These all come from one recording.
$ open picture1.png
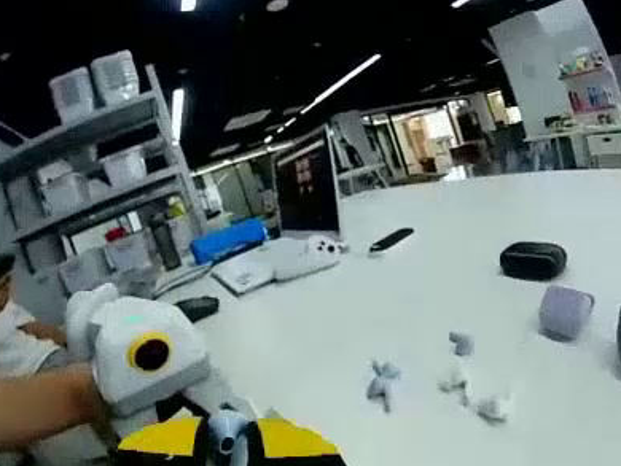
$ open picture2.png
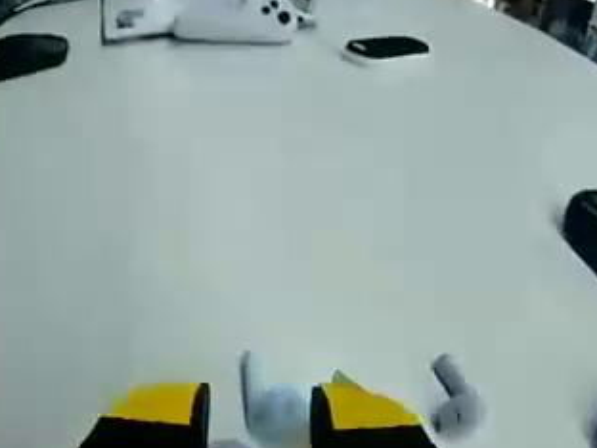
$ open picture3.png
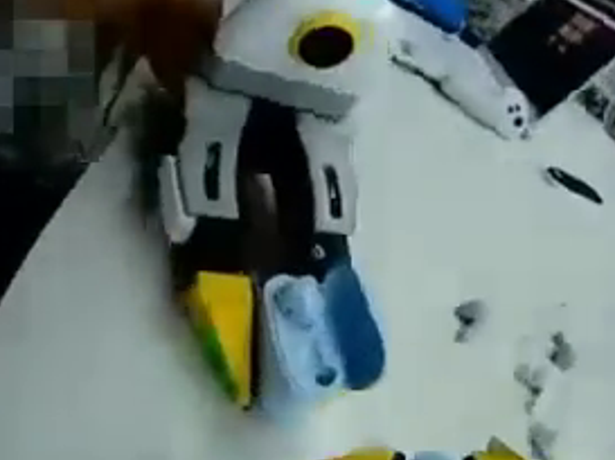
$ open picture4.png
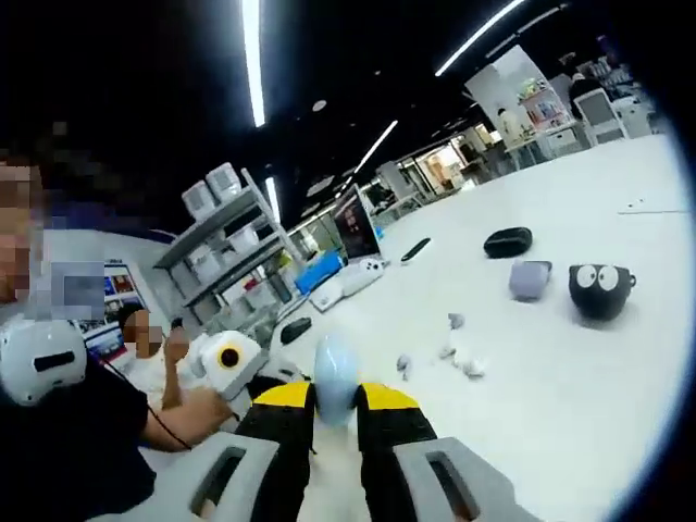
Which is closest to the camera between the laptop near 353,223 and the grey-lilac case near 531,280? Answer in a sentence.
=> It looks like the grey-lilac case is nearer.
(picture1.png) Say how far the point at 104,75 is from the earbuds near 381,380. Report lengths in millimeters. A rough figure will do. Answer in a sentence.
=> I'd say 2483 millimetres.
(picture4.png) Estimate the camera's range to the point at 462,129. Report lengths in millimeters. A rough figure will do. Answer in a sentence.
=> The point at 462,129 sits about 4148 millimetres away.
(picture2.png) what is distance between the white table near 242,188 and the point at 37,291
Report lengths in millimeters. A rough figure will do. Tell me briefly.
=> About 118 millimetres, straight-line.
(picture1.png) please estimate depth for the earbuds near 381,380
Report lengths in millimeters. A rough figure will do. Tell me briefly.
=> Roughly 241 millimetres from the viewpoint.
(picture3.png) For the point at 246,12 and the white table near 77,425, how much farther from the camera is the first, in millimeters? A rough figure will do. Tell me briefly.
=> 32 millimetres, approximately.
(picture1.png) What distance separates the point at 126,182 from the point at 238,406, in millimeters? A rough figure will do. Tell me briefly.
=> Estimated: 2129 millimetres.
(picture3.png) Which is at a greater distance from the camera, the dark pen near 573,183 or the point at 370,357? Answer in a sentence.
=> The farther one is the dark pen near 573,183.
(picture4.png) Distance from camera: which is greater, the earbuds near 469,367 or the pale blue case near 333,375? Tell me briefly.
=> Probably the earbuds.
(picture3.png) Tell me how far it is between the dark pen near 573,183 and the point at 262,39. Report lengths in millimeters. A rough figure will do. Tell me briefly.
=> Roughly 522 millimetres.
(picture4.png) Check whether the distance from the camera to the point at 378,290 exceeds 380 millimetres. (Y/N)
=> Y
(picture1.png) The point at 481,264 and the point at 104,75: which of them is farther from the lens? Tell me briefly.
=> The point at 104,75, by depth.
